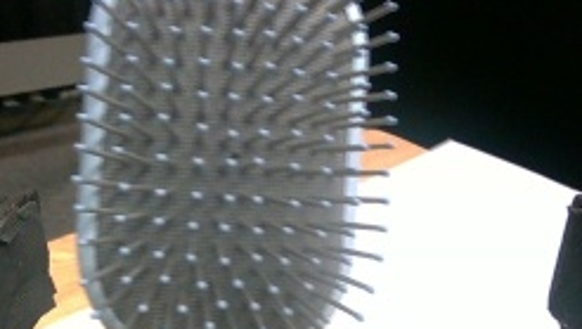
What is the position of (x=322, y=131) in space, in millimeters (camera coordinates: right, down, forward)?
(7, -7, 120)

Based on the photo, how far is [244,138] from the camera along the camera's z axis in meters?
0.10

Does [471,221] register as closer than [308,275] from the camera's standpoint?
No

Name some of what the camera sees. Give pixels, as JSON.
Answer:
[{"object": "brush", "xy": [223, 157]}]

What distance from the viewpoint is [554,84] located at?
2.016 feet

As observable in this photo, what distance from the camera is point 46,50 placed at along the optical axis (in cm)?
154.7

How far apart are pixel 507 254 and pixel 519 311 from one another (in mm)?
63

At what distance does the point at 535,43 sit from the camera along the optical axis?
618mm

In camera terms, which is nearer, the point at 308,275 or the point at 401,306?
the point at 308,275

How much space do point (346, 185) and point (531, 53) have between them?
597mm

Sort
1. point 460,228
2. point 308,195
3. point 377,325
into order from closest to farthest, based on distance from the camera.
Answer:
point 308,195
point 377,325
point 460,228

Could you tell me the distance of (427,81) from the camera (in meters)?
0.72

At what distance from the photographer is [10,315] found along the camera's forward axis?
74 mm

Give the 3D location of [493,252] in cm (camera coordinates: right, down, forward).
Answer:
(14.8, 6.5, 38.7)

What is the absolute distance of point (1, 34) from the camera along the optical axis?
4.831 feet

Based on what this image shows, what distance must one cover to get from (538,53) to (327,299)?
0.60m

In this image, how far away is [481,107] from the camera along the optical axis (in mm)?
679
